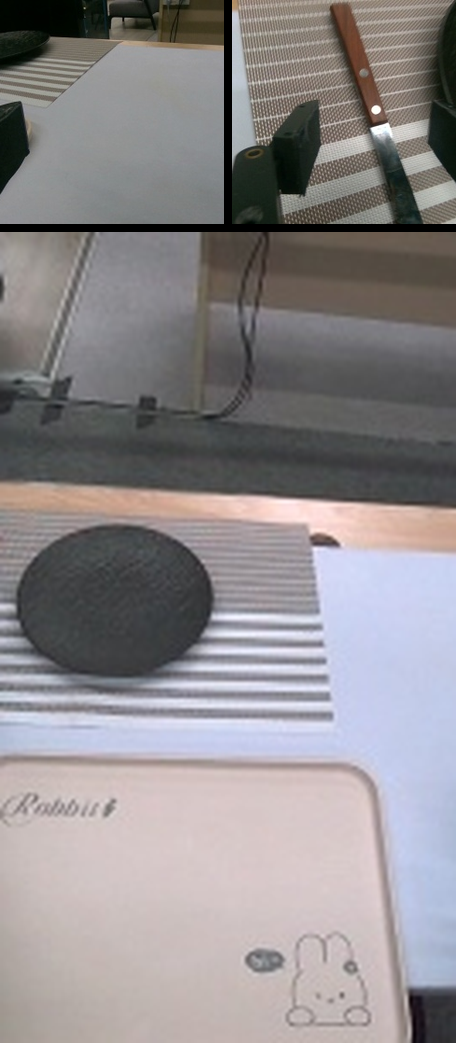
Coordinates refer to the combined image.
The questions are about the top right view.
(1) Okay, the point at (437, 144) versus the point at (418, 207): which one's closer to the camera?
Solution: the point at (437, 144)
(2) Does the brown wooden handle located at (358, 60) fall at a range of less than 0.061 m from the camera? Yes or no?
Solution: no
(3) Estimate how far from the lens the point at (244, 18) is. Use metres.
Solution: 0.155 m
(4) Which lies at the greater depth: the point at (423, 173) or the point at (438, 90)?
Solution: the point at (438, 90)
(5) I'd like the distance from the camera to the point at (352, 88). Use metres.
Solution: 0.147 m
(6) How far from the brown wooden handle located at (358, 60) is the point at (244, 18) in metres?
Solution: 0.092 m
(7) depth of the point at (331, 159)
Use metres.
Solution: 0.131 m
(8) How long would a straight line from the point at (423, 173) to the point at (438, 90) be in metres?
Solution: 0.066 m
